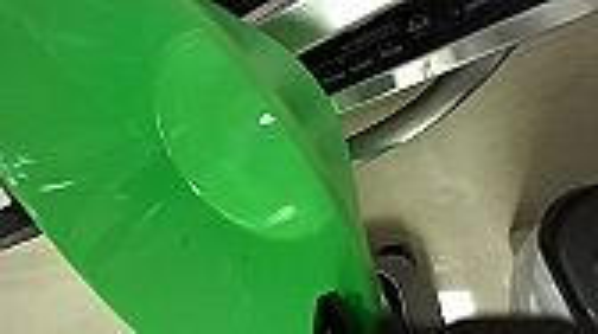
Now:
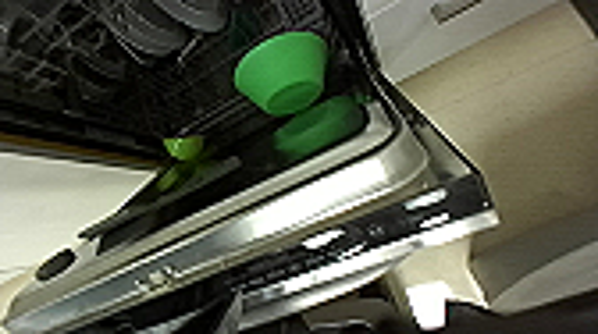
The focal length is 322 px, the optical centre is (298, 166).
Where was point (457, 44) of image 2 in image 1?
out of view
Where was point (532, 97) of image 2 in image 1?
out of view
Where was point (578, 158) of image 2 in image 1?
out of view
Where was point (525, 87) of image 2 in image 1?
out of view
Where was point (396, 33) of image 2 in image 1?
out of view
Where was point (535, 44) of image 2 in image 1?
out of view
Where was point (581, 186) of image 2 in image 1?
out of view
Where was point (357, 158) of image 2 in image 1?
out of view
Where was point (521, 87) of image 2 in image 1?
out of view
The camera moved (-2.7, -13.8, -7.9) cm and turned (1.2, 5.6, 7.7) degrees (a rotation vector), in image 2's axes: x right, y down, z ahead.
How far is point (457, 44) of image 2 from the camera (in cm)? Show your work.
Same point in image 1: out of view, so can't triangulate
Depth: about 73.6 cm
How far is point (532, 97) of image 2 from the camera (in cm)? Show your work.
Same point in image 1: out of view, so can't triangulate
Depth: about 82.4 cm
